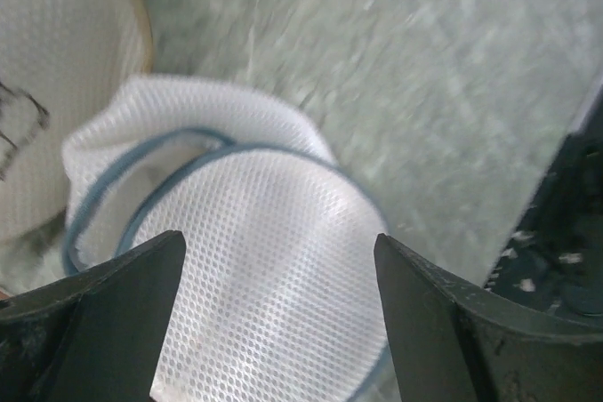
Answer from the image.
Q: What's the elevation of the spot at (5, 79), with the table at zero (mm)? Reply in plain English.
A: The spot at (5, 79) is 84 millimetres above the table.
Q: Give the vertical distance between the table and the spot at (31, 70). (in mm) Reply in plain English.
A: Relative to the table, the height of the spot at (31, 70) is 78 millimetres.
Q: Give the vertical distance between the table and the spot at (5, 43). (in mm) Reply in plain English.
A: Relative to the table, the height of the spot at (5, 43) is 92 millimetres.
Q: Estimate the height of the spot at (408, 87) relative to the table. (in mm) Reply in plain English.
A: Relative to the table, the height of the spot at (408, 87) is 0 millimetres.
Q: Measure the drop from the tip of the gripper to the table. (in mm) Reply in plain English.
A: The tool tip's height over the table is 113 millimetres.
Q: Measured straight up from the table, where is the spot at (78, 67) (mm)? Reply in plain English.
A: The spot at (78, 67) is 63 millimetres above the table.
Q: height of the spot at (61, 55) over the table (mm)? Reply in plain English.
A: Measured up from the table, the spot at (61, 55) is at 73 millimetres.
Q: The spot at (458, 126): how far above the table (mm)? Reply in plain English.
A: Measured up from the table, the spot at (458, 126) is at 0 millimetres.
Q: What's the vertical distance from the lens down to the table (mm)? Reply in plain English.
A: The camera is 260 millimetres above the table.
